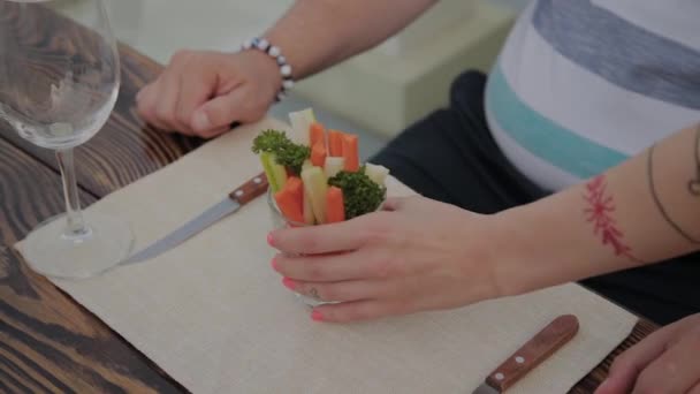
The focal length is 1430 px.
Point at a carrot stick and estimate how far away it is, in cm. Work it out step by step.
Position in the image: (291, 199)
Edges: (290, 177), (293, 220)
Size in the image = √((293 − 290)² + (220 − 177)²) = 43 px
Actual size ≈ 4.1 cm
Depth = focal length × actual size / size in the image = 1430 × 4.1 / 43 = 136.3 cm
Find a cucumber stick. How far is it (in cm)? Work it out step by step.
Position in the image: (316, 191)
Edges: (312, 167), (322, 224)
Size in the image = √((322 − 312)² + (224 − 167)²) = 58 px
Actual size ≈ 5.5 cm
Depth = focal length × actual size / size in the image = 1430 × 5.5 / 58 = 135.6 cm
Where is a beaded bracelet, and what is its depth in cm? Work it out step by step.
Position in the image: (278, 58)
Edges: (256, 37), (290, 88)
Size in the image = √((290 − 256)² + (88 − 37)²) = 61 px
Actual size ≈ 7.5 cm
Depth = focal length × actual size / size in the image = 1430 × 7.5 / 61 = 175.8 cm
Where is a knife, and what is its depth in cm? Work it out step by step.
Position in the image: (204, 219)
Edges: (121, 264), (266, 181)
Size in the image = √((266 − 121)² + (264 − 181)²) = 167 px
Actual size ≈ 17.8 cm
Depth = focal length × actual size / size in the image = 1430 × 17.8 / 167 = 152.4 cm
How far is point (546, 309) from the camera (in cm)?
141.3
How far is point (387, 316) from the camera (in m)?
1.408
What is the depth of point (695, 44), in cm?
163.1
